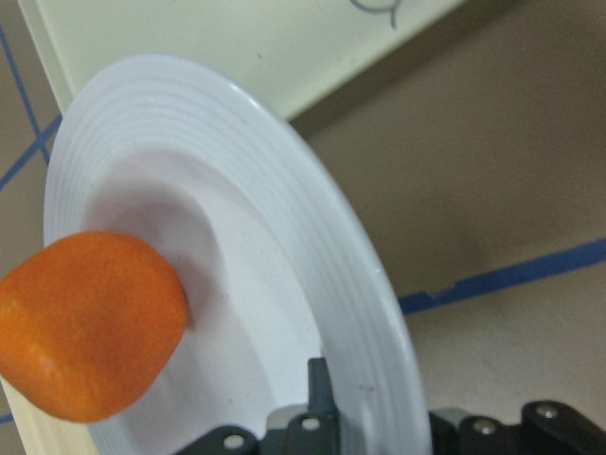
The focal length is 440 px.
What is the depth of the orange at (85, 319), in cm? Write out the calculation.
Physical size ≈ 6.9 cm
Opposite edges: (26, 260), (150, 384)
Size in pixels = √((150 − 26)² + (384 − 260)²) = 175 px
Distance from the camera = focal length × physical size / size in pixels = 440 × 6.9 / 175 = 17.3 cm
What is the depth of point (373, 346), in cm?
11.2
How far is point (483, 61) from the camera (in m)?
0.20
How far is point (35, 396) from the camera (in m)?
0.16
